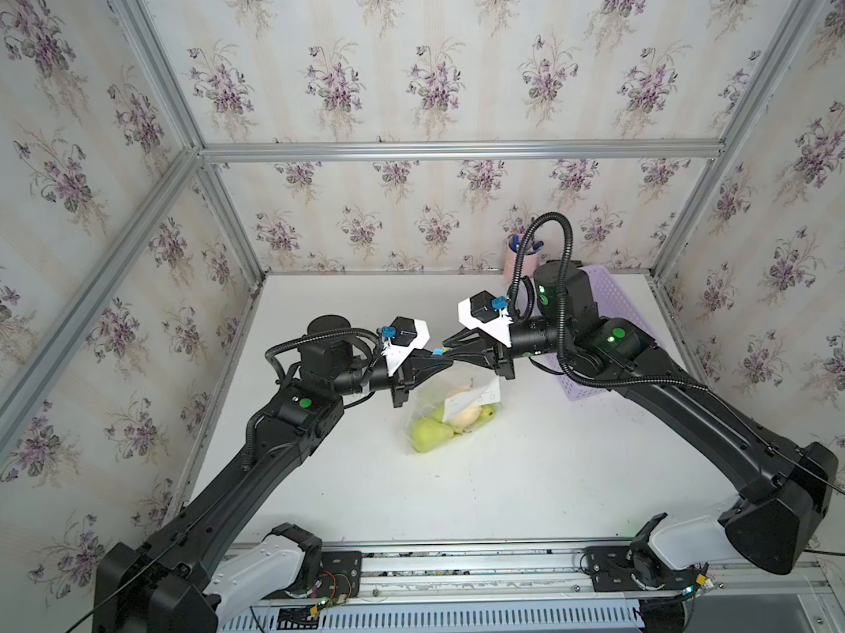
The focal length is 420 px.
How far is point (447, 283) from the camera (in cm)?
124.3
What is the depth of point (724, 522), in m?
0.486
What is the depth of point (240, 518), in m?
0.454
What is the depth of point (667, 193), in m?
1.083
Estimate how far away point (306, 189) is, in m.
1.063
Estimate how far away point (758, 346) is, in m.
0.912
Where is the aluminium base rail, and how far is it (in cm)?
(344, 576), 73.2 cm
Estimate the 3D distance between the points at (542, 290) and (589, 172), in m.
0.634
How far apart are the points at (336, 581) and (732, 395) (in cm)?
93.2
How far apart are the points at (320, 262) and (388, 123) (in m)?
0.471
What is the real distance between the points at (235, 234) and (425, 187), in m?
0.520
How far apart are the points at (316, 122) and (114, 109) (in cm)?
35.9
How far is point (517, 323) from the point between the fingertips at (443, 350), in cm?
12.8
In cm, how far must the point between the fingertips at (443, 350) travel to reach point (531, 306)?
14.7
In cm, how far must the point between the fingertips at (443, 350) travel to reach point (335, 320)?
16.8
